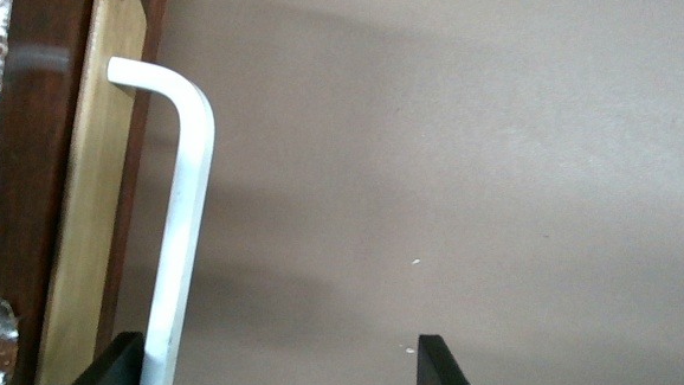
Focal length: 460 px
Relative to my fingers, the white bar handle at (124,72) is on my left.
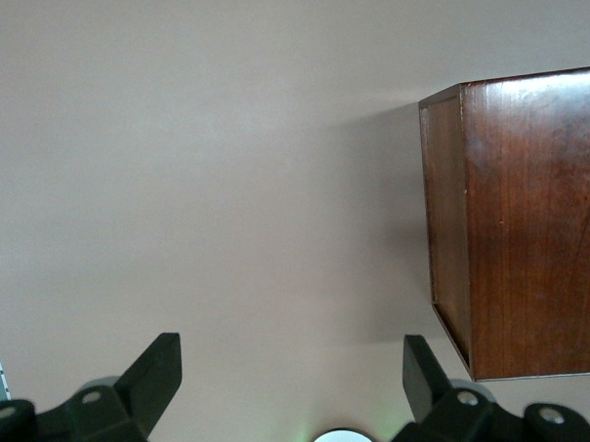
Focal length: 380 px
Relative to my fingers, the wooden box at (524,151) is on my right.
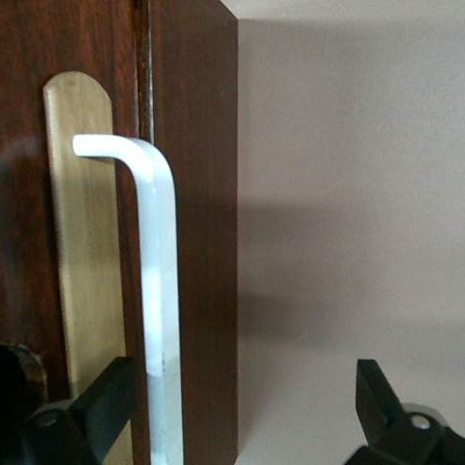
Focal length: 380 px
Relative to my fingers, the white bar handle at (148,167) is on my left.
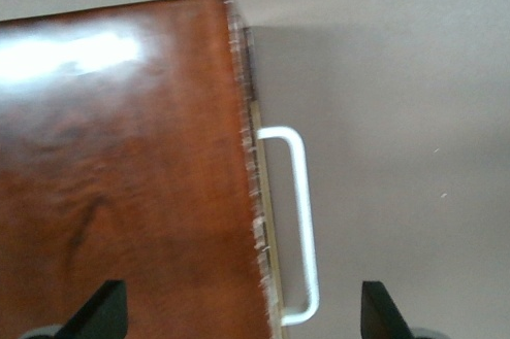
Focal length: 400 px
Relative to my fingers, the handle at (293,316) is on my right.
